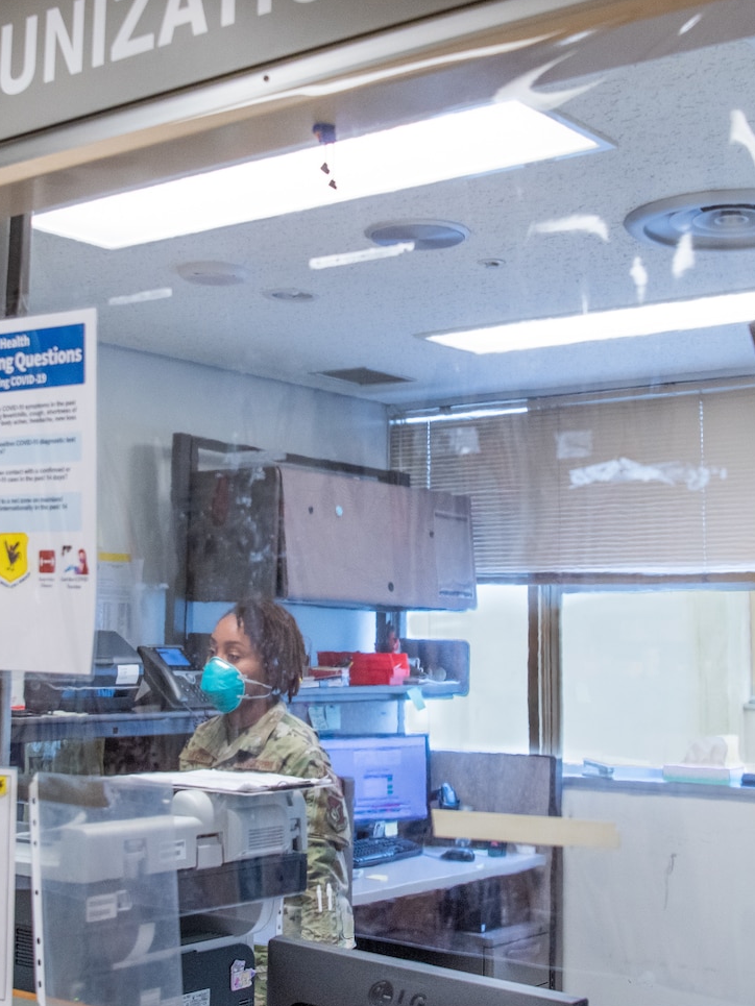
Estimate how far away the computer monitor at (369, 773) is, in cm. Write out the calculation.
Edges: (321, 746), (428, 746)
Actual span ≈ 18.3 cm
Span in pixels = 428 - 321 = 107 px
Focal length ≈ 1400 px
Distance from the camera = focal length · actual span / span in pixels = 1400 · 18.3 / 107 = 239.4 cm
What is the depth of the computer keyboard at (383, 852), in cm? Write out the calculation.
Edges: (352, 854), (423, 847)
Actual span ≈ 12.1 cm
Span in pixels = √((423 - 352)² + (854 - 847)²) = 71 px
Distance from the camera = focal length · actual span / span in pixels = 1400 · 12.1 / 71 = 238.6 cm
